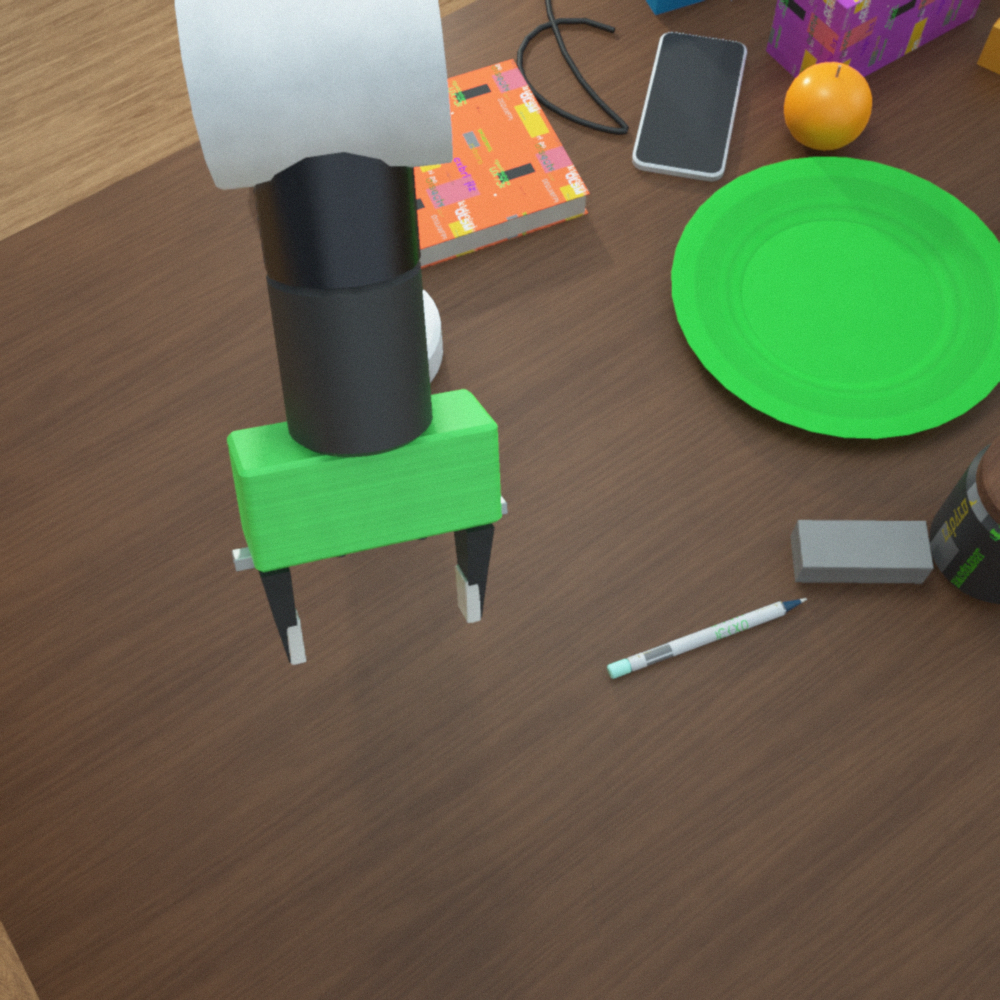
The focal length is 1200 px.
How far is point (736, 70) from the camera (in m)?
0.97
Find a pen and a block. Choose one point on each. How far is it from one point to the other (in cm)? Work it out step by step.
Pen: at (701, 638), depth ≈ 75.1 cm
Block: at (861, 551), depth ≈ 75.9 cm
Gap in the image plane ≈ 11.6 cm
Depth gap = 75.9 - 75.1 = 0.8 cm
Distance = √(gap in the image plane² + depth gap²) = √(11.6² + 0.8²) = 11.6 cm
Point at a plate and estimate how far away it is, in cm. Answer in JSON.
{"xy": [842, 297], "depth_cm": 87.3}
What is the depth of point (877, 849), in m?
0.70
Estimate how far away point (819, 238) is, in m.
0.90
